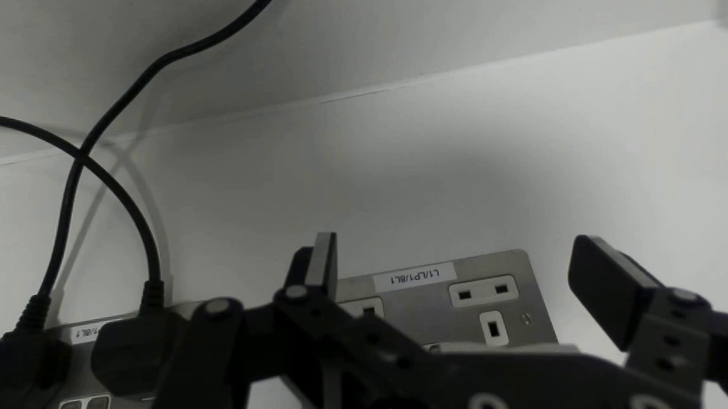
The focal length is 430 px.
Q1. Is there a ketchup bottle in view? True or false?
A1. false

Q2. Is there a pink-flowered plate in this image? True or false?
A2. false

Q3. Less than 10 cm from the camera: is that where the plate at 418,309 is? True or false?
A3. false

